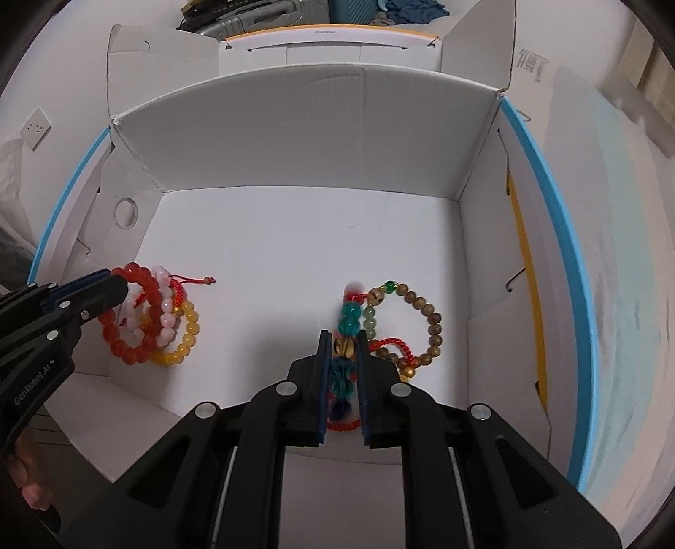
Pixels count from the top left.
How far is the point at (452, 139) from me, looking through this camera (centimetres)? 16.2 centimetres
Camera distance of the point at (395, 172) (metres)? 0.204 metres
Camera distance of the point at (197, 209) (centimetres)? 22.9 centimetres
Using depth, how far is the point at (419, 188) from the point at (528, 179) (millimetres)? 121 millimetres
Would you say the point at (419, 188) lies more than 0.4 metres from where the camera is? Nope
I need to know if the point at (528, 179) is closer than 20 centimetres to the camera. Yep
